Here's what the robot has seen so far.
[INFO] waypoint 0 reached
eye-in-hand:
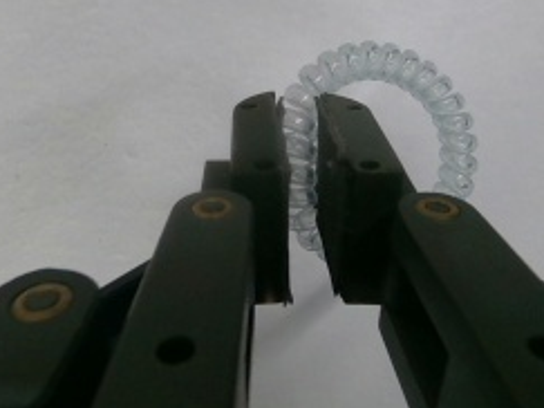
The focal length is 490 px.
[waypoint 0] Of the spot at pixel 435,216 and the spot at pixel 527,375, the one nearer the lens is the spot at pixel 527,375.
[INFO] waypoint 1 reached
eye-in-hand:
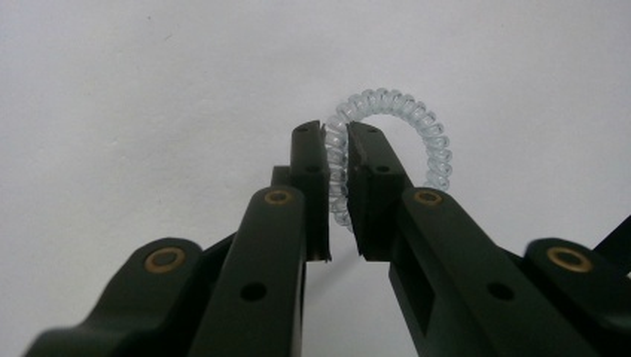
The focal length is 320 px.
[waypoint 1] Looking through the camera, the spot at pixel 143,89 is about 0.19 meters away.
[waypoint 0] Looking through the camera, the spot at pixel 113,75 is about 0.17 meters away.
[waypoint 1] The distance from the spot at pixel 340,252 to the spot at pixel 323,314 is 0.04 meters.
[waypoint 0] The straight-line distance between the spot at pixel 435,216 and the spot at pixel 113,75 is 0.13 meters.
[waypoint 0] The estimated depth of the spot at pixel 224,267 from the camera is 0.07 meters.
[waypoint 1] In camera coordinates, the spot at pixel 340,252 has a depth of 0.20 meters.
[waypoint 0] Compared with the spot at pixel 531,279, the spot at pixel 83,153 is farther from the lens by 0.10 meters.
